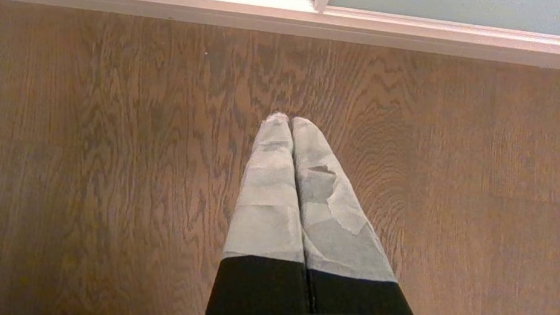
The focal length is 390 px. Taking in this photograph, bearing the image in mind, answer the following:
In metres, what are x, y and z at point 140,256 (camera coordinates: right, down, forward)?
(-0.217, 0.153, 0.591)

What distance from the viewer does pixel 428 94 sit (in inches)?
26.02

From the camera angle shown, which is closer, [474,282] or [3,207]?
[3,207]

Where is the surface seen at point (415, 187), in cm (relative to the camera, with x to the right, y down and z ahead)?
(22.1, 4.9, 65.5)

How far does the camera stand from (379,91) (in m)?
0.650

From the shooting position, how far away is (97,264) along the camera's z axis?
582 millimetres

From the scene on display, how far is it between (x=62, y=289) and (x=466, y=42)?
728mm

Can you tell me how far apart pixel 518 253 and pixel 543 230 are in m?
0.059

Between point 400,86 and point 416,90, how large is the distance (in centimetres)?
2.8

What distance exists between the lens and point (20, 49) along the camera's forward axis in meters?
0.586

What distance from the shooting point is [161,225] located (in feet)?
1.958

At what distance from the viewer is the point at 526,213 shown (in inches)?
26.87

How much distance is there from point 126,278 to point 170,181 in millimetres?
164

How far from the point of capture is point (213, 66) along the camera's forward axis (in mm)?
619

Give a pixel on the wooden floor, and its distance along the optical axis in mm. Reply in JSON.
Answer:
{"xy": [45, 170], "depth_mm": 580}

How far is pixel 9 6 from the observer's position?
23.13 inches
